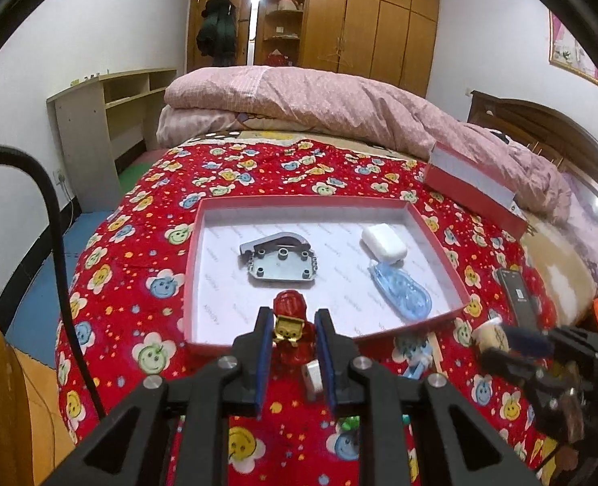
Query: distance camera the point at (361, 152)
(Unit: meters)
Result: The point at (361, 152) lies at roughly 0.591 meters from the camera.
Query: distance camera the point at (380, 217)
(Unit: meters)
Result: The point at (380, 217) lies at roughly 0.328 meters from the camera.
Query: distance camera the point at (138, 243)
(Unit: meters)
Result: The point at (138, 243) lies at roughly 0.245 meters from the camera.
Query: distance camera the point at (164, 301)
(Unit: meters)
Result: The point at (164, 301) lies at roughly 0.202 meters from the camera.
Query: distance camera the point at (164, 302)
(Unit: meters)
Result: The point at (164, 302) lies at roughly 0.201 meters from the camera.
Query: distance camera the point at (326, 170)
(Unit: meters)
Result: The point at (326, 170) lies at roughly 0.463 meters from the camera.
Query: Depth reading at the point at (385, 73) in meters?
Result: Along the camera's viewing axis, the point at (385, 73) is 2.274 meters out.
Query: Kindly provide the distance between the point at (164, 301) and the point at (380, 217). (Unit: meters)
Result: The estimated distance from the point at (380, 217) to the point at (164, 301) is 0.284 meters.
